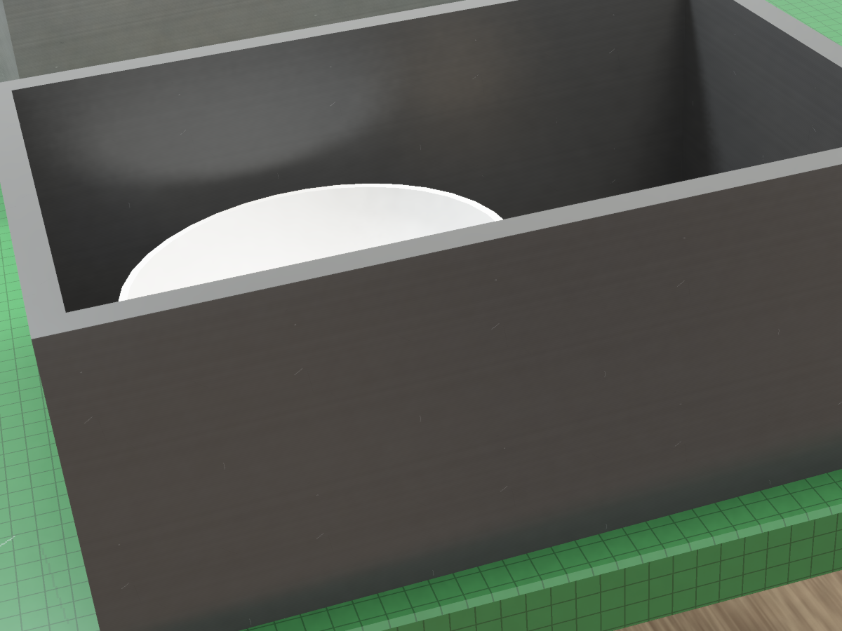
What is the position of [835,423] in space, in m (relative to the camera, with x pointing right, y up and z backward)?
(0.142, -0.037, -0.523)

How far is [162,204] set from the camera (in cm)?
61.4

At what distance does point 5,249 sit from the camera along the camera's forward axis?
72.3 centimetres

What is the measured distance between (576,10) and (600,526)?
230 millimetres

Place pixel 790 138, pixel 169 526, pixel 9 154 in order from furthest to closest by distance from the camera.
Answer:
pixel 790 138, pixel 9 154, pixel 169 526

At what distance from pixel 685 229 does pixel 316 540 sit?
14.9 centimetres

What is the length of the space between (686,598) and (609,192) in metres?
0.222

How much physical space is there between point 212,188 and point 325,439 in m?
0.189

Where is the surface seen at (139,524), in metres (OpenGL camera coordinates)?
(-0.084, -0.062, -0.453)

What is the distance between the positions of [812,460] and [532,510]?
10.4cm

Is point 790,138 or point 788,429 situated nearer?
point 788,429

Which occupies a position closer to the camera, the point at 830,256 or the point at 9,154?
the point at 830,256

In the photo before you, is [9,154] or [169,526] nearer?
[169,526]

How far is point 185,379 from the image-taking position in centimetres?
43.4

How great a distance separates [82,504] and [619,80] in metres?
0.319

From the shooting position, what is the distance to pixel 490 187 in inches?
25.88

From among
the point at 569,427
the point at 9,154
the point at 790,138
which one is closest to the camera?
the point at 569,427

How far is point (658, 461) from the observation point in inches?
19.90

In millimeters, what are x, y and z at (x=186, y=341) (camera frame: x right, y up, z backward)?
(-66, -7, -428)

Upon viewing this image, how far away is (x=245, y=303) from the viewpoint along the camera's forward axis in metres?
0.429

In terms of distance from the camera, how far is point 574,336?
1.542 ft

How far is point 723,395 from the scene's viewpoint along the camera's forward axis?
1.642 ft

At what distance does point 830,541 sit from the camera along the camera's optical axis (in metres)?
0.522
